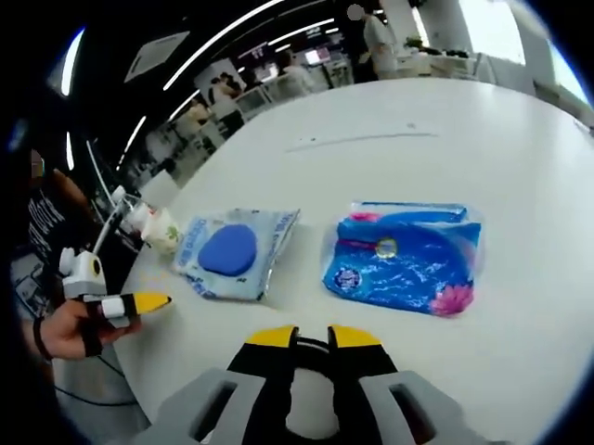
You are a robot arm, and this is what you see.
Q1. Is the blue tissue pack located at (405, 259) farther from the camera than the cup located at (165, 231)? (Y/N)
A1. N

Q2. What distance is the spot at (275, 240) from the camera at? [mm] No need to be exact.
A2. 208 mm

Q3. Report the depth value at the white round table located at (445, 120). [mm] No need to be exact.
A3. 273 mm

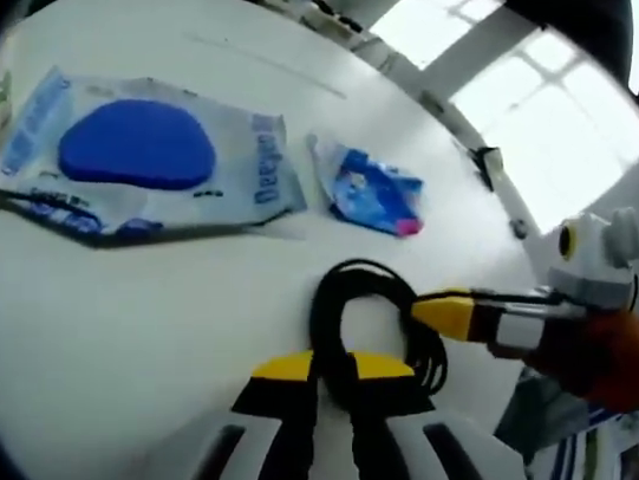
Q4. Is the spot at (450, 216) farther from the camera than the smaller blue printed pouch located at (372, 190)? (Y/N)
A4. Y

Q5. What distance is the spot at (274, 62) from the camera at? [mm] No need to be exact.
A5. 315 mm

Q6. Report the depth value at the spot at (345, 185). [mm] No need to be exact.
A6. 226 mm

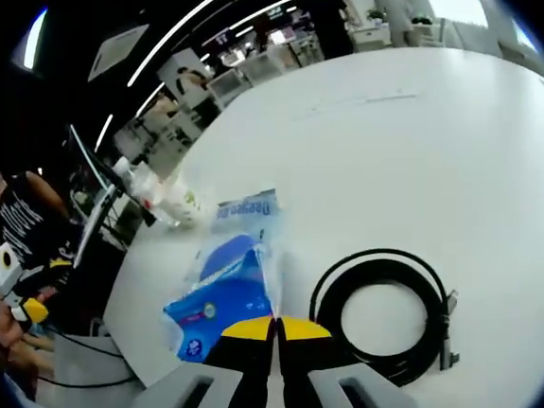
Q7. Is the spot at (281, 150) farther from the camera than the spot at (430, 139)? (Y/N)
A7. Y

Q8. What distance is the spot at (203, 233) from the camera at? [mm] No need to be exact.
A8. 312 mm

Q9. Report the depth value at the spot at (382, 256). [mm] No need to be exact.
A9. 156 mm

